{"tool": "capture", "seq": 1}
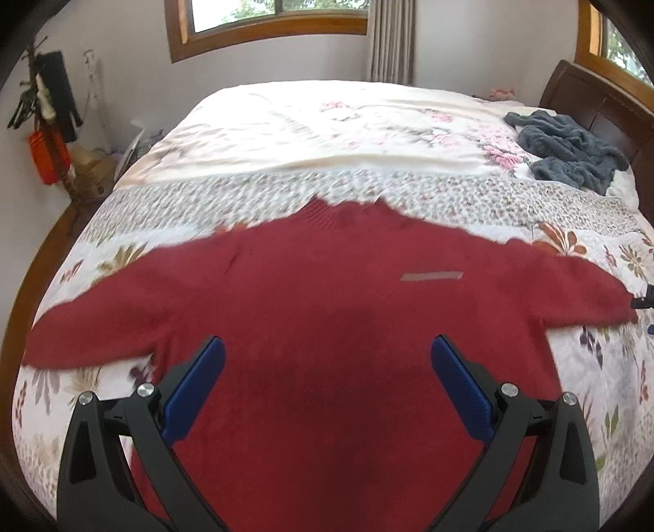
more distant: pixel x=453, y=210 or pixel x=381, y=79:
pixel x=381, y=79
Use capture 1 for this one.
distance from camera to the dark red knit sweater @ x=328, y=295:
28.2 cm
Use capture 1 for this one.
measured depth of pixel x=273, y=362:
22.8 cm
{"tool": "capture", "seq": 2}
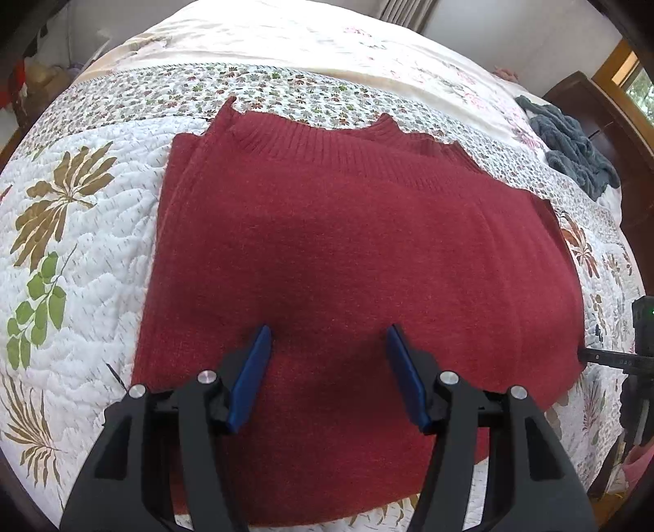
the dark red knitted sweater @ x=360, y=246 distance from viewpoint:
14.5 cm
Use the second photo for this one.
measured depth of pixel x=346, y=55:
37.7 cm
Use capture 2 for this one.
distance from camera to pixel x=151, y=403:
5.8 cm
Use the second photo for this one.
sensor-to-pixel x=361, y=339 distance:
12.2 cm
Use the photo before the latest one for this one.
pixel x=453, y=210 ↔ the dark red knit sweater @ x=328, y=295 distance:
29.3 cm
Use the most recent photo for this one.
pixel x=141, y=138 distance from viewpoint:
15.2 cm
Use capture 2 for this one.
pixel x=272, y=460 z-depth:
8.9 cm
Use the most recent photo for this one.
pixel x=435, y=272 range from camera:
15.3 cm
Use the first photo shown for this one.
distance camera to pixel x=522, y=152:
57.2 cm
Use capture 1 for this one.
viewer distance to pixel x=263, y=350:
23.5 cm
